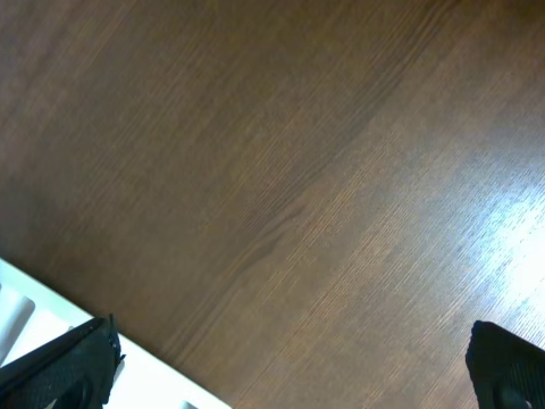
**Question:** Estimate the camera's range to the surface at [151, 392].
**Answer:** Looks like 0.393 meters.

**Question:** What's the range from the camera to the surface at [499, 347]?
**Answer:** I'd say 0.078 meters.

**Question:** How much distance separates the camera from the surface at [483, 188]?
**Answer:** That's 0.363 meters.

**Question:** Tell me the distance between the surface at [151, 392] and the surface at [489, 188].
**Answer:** About 0.410 meters, straight-line.

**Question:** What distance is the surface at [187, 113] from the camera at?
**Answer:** 0.389 meters, roughly.

